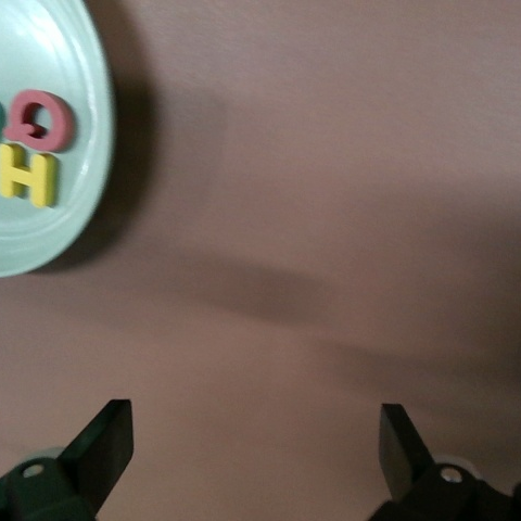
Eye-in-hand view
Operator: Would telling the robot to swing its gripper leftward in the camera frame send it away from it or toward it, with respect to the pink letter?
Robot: toward it
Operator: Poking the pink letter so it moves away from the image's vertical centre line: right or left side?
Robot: right
